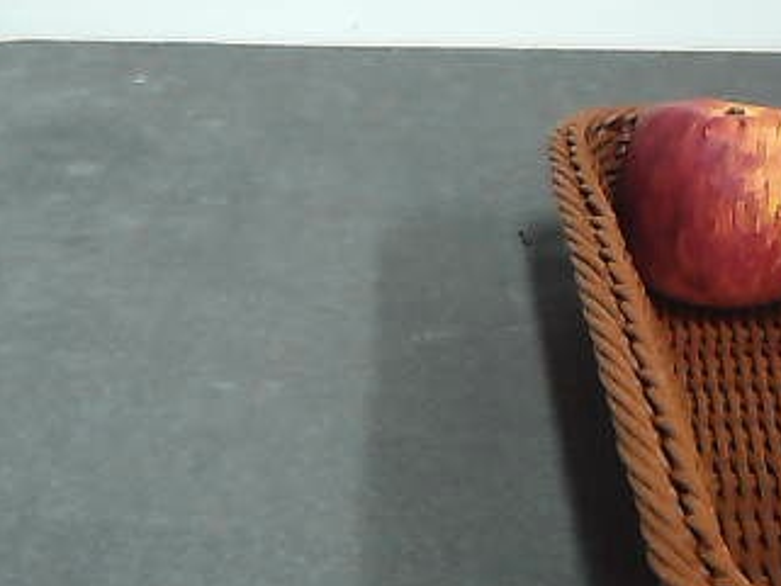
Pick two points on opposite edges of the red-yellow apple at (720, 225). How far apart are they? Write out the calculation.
Real size ≈ 6.8 cm
Opposite edges: (711, 306), (736, 103)
Size in pixels = sqrt((736 - 711)^2 + (306 - 103)^2) = 205 px
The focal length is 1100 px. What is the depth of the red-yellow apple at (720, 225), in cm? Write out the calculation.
Distance = focal length * real size / size in pixels = 1100 * 6.8 / 205 = 36.5 cm
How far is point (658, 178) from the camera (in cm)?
37.2
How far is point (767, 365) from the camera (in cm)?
36.4
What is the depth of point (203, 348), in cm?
39.3
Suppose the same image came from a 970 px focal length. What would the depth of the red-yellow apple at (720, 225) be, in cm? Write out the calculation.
Distance = focal length * real size / size in pixels = 970 * 6.8 / 205 = 32.2 cm
